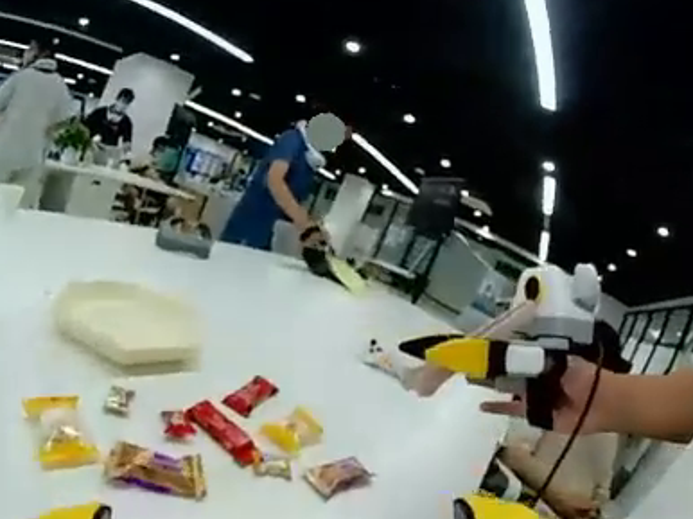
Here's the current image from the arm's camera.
Question: how far away is the shallow cream hexagonal container @ column 128, row 324 from the camera in this shot
Roughly is fine.
Answer: 452 mm

Question: How much more depth does the surface at column 516, row 193 have than the surface at column 525, row 309? Roughly is fine.
Answer: 4945 mm

Question: Work out how far the surface at column 216, row 135 is from the camera's viewpoint. Roughly is fine.
Answer: 5914 mm

Question: Is the surface at column 320, row 133 nearer to the camera than the surface at column 72, row 329, or the other way round?
Answer: The surface at column 72, row 329

Question: Is it the surface at column 449, row 383 or the surface at column 325, row 503 that's farther from the camera?
Answer: The surface at column 449, row 383

Question: Kindly provide the distance between the surface at column 216, row 135 and the shallow cream hexagonal container @ column 128, row 324. Roughly is fine.
Answer: 6164 mm

